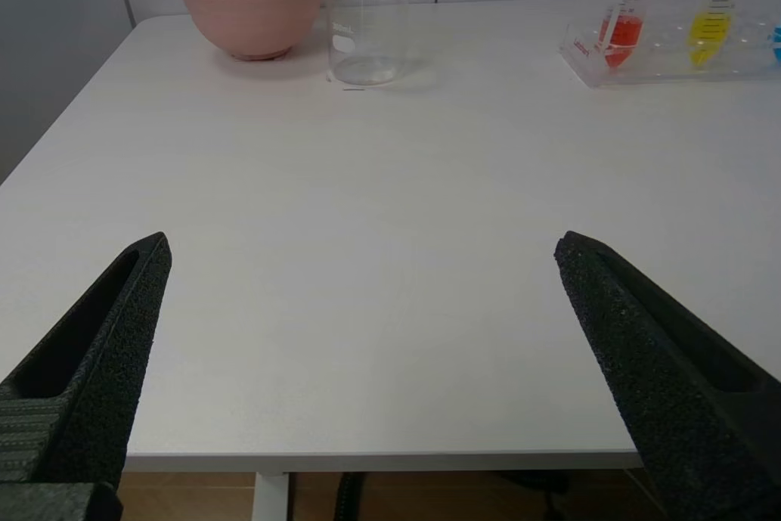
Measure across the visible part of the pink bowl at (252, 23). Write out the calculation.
True size: about 11.3 cm
Edge pixels: (197, 27), (311, 27)
Apparent size = 311 - 197 = 114 px
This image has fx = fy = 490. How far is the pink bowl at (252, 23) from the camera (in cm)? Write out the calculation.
Depth = focal length * true size / apparent size = 490 * 11.3 / 114 = 48.6 cm
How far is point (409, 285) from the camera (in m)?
0.28
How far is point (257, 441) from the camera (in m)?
0.22
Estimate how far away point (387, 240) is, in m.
0.31
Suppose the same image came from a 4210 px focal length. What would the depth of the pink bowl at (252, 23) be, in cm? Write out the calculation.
Depth = focal length * true size / apparent size = 4210 * 11.3 / 114 = 417.3 cm
